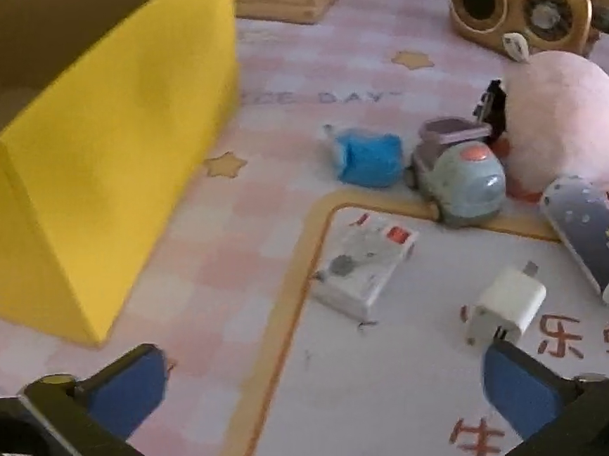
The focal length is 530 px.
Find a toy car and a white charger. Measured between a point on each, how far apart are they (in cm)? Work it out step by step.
Toy car: at (456, 173), depth ≈ 27.1 cm
White charger: at (505, 310), depth ≈ 21.7 cm
Gap across the image ≈ 6.5 cm
Depth gap = 27.1 - 21.7 = 5.4 cm
Straight-line distance = √(gap across the image² + depth gap²) = √(6.5² + 5.4²) = 8.5 cm
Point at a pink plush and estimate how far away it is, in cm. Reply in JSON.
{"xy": [579, 116], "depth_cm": 25.7}
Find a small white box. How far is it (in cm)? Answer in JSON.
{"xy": [364, 261], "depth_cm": 25.1}
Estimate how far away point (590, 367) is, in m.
0.223
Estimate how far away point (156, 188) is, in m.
0.267
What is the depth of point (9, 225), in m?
0.172
